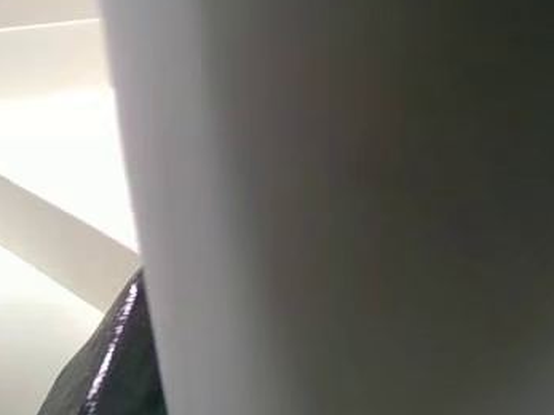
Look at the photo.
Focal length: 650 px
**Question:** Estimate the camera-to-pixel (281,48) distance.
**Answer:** Roughly 1.8 in

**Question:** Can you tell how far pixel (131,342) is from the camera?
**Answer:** Roughly 2.6 in

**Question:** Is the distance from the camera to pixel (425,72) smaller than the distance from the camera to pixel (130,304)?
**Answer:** Yes

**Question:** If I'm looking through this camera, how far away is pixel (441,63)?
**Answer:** Roughly 1.7 in

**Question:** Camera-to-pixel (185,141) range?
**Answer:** Roughly 2.1 in

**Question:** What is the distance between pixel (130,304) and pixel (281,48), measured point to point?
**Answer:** Roughly 1.5 in

